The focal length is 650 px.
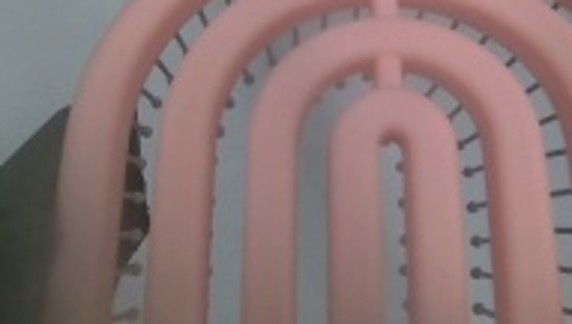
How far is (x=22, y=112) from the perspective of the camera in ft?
0.663

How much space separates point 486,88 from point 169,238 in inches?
1.50

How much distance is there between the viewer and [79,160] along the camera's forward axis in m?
0.074

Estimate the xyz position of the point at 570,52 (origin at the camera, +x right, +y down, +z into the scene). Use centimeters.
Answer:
(3.3, -1.3, 7.3)

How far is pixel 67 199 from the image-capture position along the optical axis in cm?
7.3

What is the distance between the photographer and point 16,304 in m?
0.070

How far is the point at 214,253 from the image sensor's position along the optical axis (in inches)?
7.71

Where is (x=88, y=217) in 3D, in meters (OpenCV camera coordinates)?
(-0.021, 0.006, 0.072)

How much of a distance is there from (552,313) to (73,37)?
0.574ft

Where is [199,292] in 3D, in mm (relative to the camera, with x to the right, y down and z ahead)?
(-9, 13, 68)

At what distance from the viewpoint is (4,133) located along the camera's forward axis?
7.95 inches

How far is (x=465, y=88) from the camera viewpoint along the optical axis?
7.3cm

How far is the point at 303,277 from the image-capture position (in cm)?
19.1

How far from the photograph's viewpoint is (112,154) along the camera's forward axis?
0.074 meters
